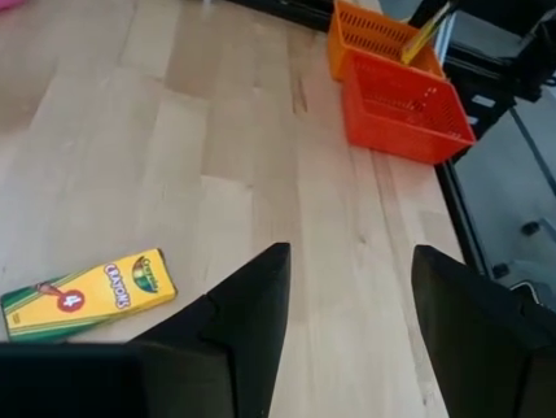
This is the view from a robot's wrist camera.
Prompt: teleop here, will the yellow crayon packet seen at (x=87, y=295) fit between the pads at 0.02 m open? Yes or no?
Response: No

Prompt: Depth of the yellow crayon packet seen at (x=87, y=295) from the viewer in meters?
Response: I'd say 0.276 m.

